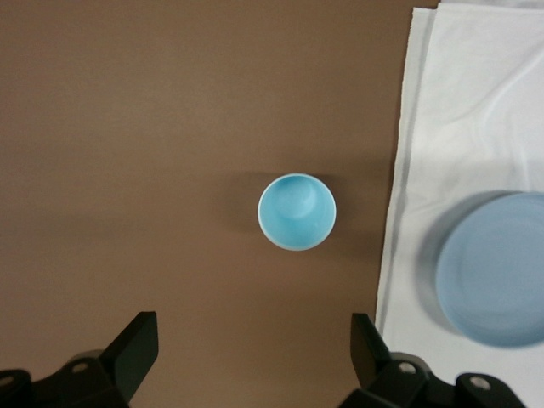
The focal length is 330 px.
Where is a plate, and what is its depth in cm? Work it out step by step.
Pixel: (490, 268)
Endpoints: (490, 202), (490, 344)
Size in pixels = 344 - 202 = 142 px
Physical size ~ 18.0 cm
Distance from the camera = focal length * physical size / size in pixels = 330 * 18.0 / 142 = 41.8 cm
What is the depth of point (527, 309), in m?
0.41
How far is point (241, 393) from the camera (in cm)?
45.5
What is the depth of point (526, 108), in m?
0.37
